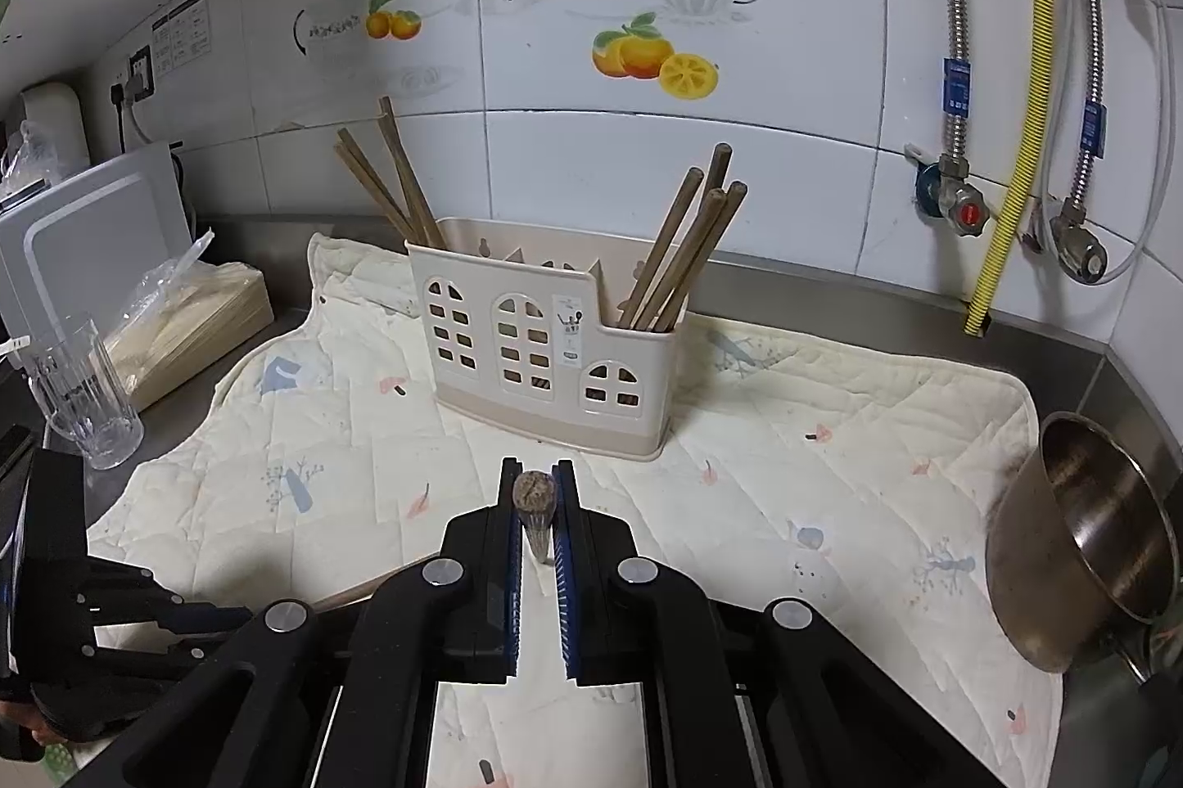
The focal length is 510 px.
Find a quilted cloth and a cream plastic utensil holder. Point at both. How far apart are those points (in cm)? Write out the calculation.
Quilted cloth: pixel (838, 477), depth ≈ 31.8 cm
Cream plastic utensil holder: pixel (515, 307), depth ≈ 32.4 cm
Gap across the image ≈ 27.0 cm
Depth gap = 32.4 − 31.8 = 0.6 cm
Distance = √(gap across the image² + depth gap²) = √(27.0² + 0.6²) = 27.0 cm
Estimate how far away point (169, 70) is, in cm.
52.4
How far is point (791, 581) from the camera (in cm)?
25.2
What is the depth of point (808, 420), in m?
0.363
